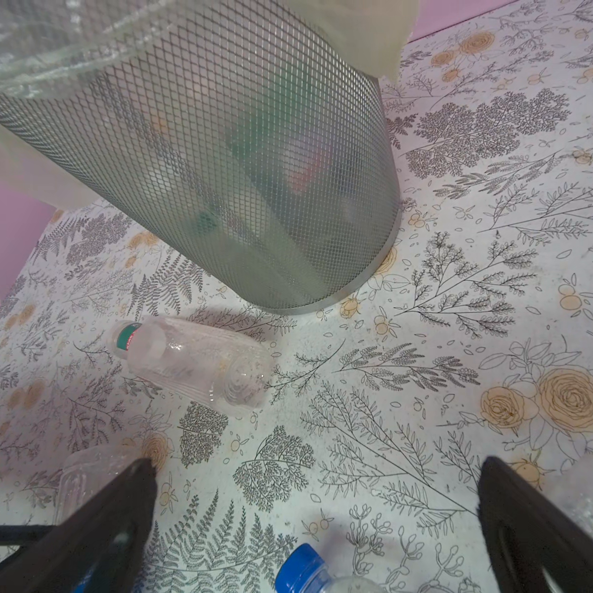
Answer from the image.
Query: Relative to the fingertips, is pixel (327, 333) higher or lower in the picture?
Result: higher
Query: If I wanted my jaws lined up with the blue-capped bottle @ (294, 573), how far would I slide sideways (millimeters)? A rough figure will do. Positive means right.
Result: -14
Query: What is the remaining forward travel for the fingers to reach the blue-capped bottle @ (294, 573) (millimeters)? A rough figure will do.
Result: 45
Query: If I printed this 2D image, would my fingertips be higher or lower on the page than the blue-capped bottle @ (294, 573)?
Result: higher
